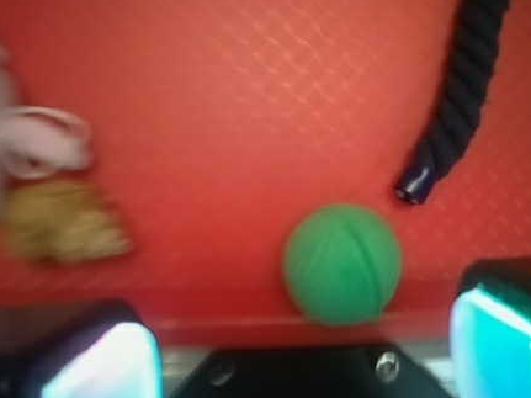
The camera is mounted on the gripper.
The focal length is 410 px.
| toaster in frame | No |
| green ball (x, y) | [343, 263] |
